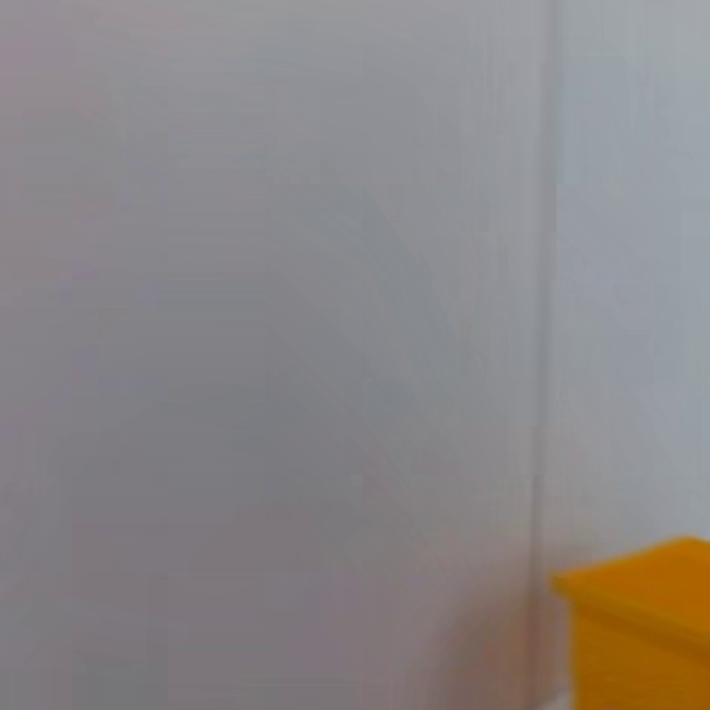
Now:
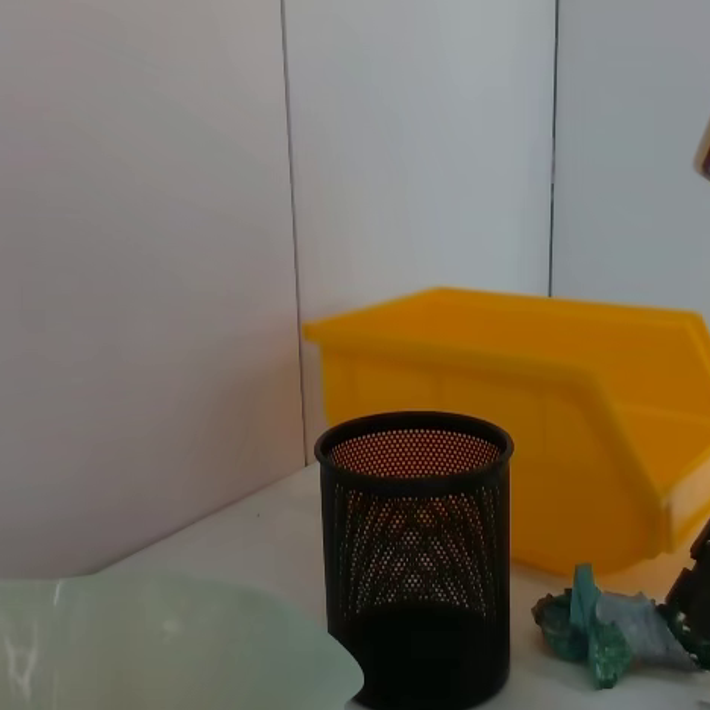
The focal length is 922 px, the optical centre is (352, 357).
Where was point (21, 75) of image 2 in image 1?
[304, 311]
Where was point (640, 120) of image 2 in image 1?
out of view
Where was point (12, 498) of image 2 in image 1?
out of view
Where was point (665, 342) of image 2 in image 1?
out of view
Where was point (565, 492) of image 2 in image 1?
out of view
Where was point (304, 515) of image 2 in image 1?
out of view
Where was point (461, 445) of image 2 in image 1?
out of view
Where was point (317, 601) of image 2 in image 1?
out of view
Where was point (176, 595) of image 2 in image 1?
out of view
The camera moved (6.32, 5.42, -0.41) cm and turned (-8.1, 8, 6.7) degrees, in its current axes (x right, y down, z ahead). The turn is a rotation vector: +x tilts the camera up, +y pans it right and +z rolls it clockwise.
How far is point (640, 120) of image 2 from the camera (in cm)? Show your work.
Same point in image 1: out of view, so can't triangulate
Depth ~ 87.3 cm
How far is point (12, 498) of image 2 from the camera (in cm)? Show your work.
Same point in image 1: out of view, so can't triangulate
Depth ~ 45.8 cm
